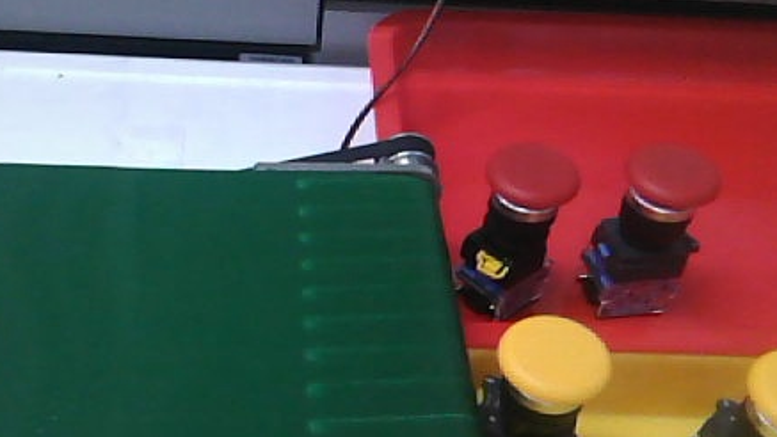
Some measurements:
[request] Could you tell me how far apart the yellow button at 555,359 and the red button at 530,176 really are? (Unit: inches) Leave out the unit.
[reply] 3.7
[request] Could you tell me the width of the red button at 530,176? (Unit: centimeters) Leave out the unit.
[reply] 3.6
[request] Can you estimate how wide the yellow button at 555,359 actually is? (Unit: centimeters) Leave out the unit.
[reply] 3.5
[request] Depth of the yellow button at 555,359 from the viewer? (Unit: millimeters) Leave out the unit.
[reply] 296
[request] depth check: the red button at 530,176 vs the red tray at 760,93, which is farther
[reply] red tray
